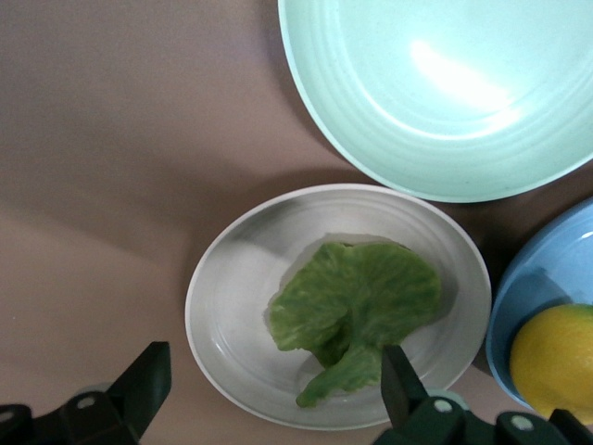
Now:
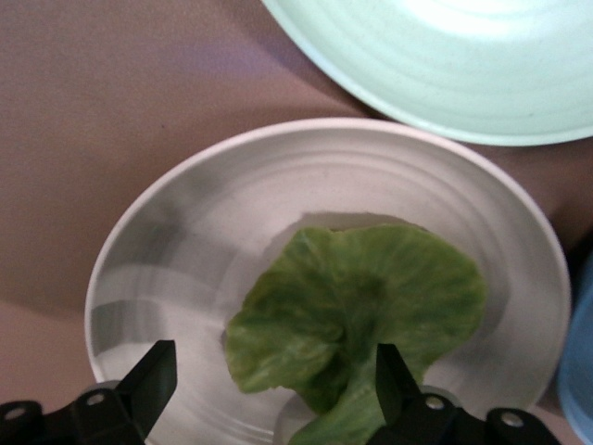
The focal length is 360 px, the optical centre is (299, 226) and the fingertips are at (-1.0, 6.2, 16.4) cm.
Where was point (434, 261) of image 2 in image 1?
[408, 267]
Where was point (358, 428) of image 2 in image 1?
[354, 376]
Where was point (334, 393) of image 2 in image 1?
[338, 354]
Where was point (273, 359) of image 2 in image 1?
[300, 327]
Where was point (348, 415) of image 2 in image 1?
[348, 367]
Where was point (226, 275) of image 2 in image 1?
[273, 270]
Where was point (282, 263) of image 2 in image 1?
[311, 265]
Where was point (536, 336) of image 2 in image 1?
[472, 317]
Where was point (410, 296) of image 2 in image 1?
[393, 289]
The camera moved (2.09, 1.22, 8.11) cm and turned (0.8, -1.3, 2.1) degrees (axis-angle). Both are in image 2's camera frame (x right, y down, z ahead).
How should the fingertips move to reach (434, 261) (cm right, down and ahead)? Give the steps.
Same point in image 1: (408, 267)
Lens distortion: small
Corrected for the turn = (408, 267) rotated by (-0.8, 1.3, -2.1) degrees = (419, 268)
Parallax in x = 419 - 434 = -15 px
Pixels from centre = 419 - 299 = 120 px
Depth = (focal length * move right - pixels from centre * move ahead) / parallax = (360 * 2.09 - 120 * 8.11) / (-15) = (752.4 - 973.2) / (-15) = -220.8 / (-15) = 14.7 cm
Right of the camera = (x - centre x) * depth / focal length = (434 - 299) * 14.7 / 360 = 5.5 cm
Down from the camera = (y - centre y) * depth / focal length = (261 - 226) * 14.7 / 360 = 1.4 cm
From the fingertips = (right, down, depth) - fingertips = (5.5, 1.4, 14.7) - (-1.0, 6.2, 16.4) = (6.5, -4.8, -1.7) cm
Would the fingertips close on that exact spot? no
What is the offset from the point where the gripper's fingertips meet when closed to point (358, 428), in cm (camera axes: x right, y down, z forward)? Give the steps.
Same point in image 1: (354, 376)
Lens distortion: small
Corrected for the turn = (354, 376) rotated by (-0.8, 1.3, -2.1) degrees = (368, 380)
Parallax in y = 380 - 428 = -48 px
Pixels from centre = 380 - 226 = 154 px
Depth = (focal length * move down - pixels from centre * move ahead) / parallax = (360 * 1.22 - 154 * 8.11) / (-48) = (439.2 - 1248.94) / (-48) = -809.74 / (-48) = 16.9 cm
Right of the camera = (x - centre x) * depth / focal length = (358 - 299) * 16.9 / 360 = 2.8 cm
Down from the camera = (y - centre y) * depth / focal length = (428 - 226) * 16.9 / 360 = 9.5 cm
From the fingertips = (right, down, depth) - fingertips = (2.8, 9.5, 16.9) - (-1.0, 6.2, 16.4) = (3.8, 3.3, 0.5) cm
Would the fingertips close on that exact spot? no
